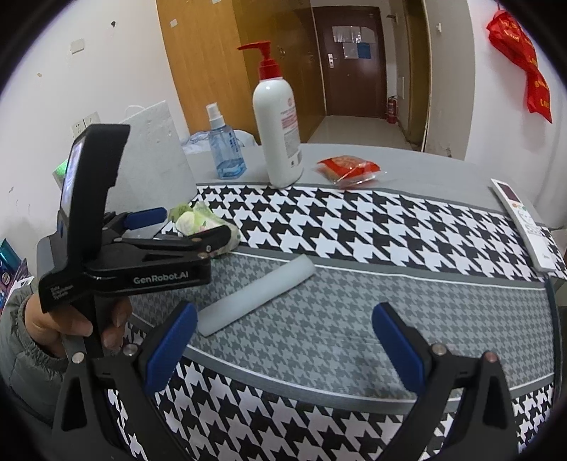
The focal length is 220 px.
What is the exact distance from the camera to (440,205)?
22.3cm

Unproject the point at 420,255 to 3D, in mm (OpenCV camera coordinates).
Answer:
(132, 14, 179)

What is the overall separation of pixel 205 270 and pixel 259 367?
0.079 m

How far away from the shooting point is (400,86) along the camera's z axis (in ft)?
7.145

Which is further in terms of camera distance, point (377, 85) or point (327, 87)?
point (327, 87)

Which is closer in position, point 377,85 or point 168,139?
point 168,139

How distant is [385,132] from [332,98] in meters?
1.195

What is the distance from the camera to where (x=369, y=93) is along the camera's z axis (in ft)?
8.854

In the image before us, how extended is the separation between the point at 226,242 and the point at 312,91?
9.656 ft

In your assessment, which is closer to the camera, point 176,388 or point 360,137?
point 176,388

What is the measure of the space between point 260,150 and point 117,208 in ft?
0.965

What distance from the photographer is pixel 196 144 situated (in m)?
1.314

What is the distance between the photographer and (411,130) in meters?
2.041

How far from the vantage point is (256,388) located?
0.124m

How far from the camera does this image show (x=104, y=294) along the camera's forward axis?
89 mm

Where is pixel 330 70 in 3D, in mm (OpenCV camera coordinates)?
(740, -2725, 2625)

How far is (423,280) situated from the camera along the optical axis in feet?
0.527

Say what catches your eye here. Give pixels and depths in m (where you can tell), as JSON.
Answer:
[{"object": "white foam cylinder", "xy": [255, 294], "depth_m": 0.169}, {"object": "red-wrapped bread packet", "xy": [349, 168], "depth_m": 0.261}, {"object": "remote control", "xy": [525, 223]}]
